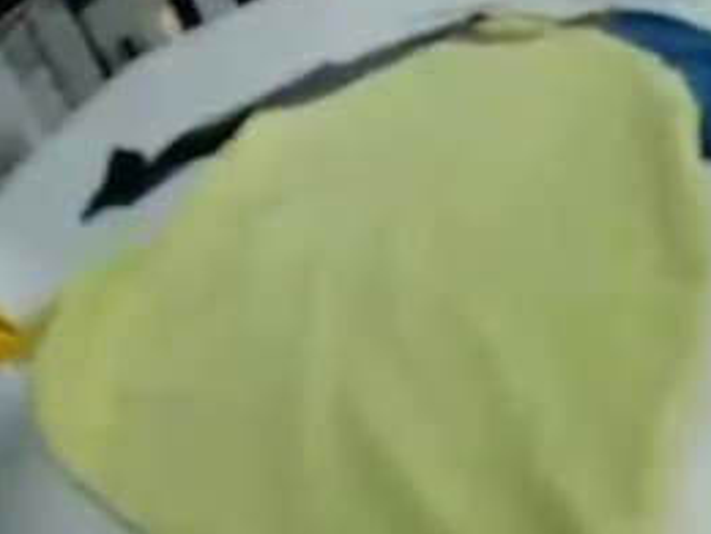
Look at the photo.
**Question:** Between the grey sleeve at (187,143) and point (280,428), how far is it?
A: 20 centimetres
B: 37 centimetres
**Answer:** B

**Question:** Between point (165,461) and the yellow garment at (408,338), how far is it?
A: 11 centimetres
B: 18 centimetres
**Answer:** A

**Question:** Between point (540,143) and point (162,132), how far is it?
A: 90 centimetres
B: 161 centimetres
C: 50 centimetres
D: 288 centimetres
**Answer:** C

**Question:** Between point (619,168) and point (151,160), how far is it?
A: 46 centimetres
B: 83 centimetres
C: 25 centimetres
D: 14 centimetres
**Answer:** A

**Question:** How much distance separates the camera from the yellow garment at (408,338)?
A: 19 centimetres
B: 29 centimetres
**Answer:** A

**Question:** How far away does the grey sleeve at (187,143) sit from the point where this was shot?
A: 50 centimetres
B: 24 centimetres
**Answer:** A

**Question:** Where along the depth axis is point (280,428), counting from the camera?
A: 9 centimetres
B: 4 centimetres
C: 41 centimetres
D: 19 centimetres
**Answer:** D

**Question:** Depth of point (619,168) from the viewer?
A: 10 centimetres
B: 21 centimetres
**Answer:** B

